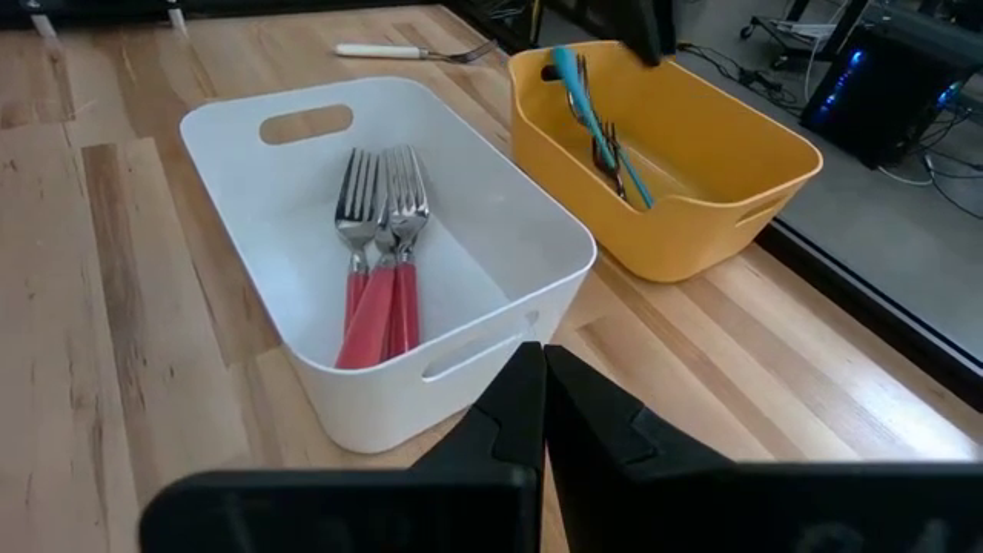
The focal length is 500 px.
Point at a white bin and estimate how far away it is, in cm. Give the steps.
Location: (507, 251)
Endpoints: (260, 294), (517, 169)
Apparent size = sqrt((517 - 260)^2 + (294 - 169)^2) = 286 px
Actual size: about 16.0 cm
Distance from the camera = focal length * actual size / apparent size = 500 * 16.0 / 286 = 28.0 cm
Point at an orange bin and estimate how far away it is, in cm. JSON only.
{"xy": [722, 162], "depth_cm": 38.3}
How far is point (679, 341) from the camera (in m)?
0.305
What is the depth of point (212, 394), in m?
0.238
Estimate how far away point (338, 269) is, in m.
0.300
